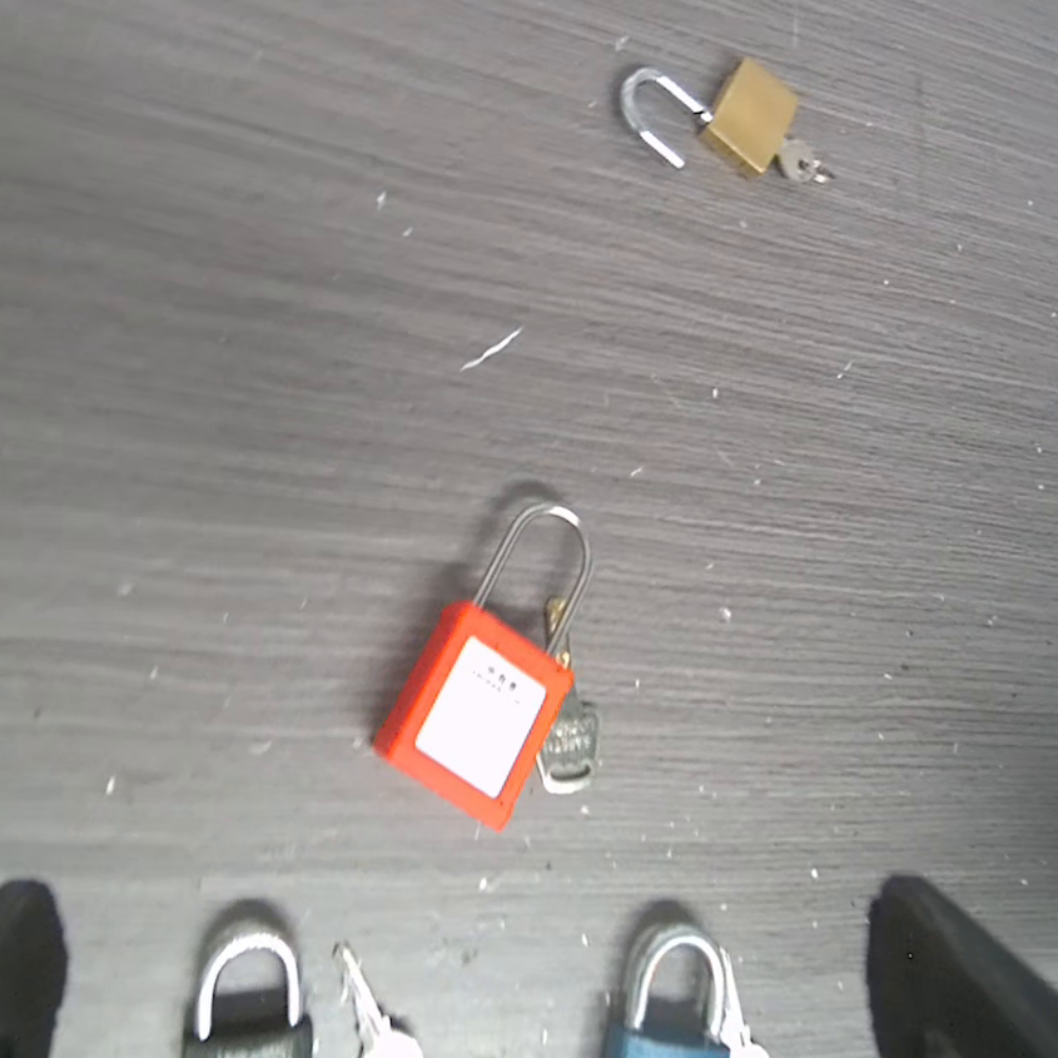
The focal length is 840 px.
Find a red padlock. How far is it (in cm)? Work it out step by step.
Pixel: (468, 724)
Edges: (439, 619), (569, 689)
Size in the image = √((569 − 439)² + (689 − 619)²) = 148 px
Actual size ≈ 4.2 cm
Distance from the camera = focal length × actual size ÷ size in the image = 840 × 4.2 ÷ 148 = 23.8 cm
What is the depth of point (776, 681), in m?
0.28
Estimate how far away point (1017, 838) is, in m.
0.30
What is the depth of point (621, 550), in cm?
27.4
